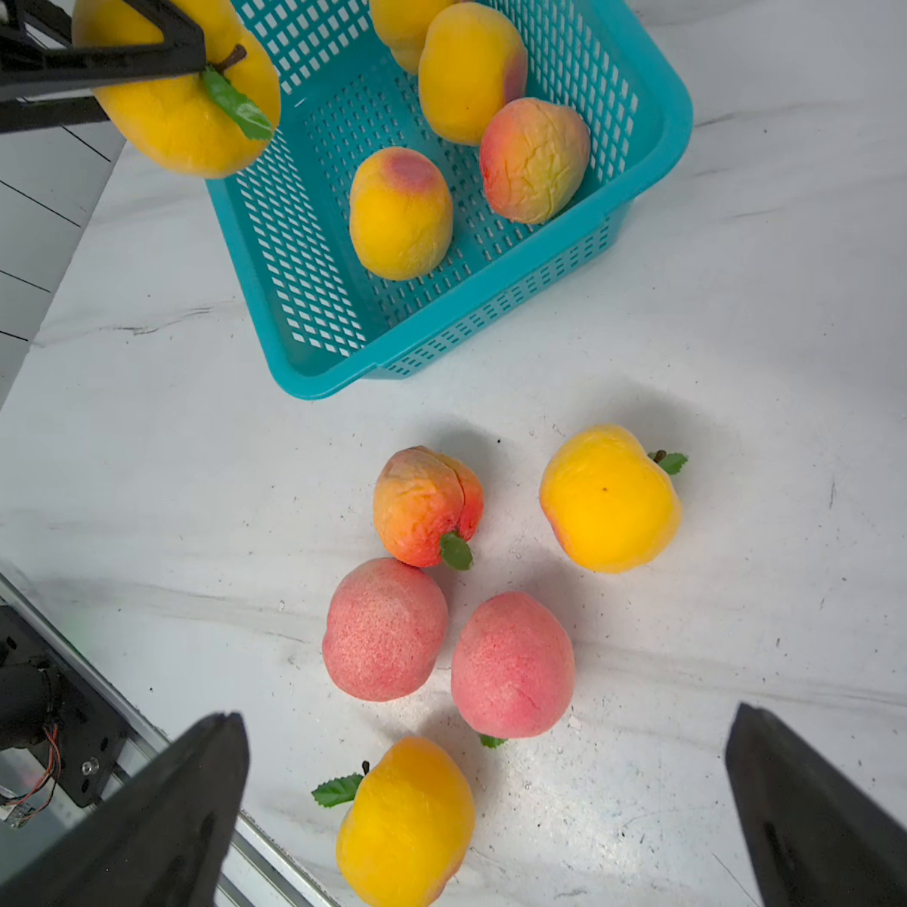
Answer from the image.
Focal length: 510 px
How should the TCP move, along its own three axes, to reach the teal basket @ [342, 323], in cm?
left 10.6 cm, up 0.0 cm, forward 31.4 cm
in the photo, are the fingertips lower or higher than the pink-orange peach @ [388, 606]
lower
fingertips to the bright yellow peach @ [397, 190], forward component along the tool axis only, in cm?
30.5 cm
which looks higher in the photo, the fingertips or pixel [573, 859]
the fingertips
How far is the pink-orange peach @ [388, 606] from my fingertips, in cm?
21.0 cm
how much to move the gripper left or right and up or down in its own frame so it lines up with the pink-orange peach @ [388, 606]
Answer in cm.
left 5.7 cm, down 11.8 cm
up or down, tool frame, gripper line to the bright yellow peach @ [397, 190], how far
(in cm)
up 8.3 cm
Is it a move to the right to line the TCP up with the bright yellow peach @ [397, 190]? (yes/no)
no
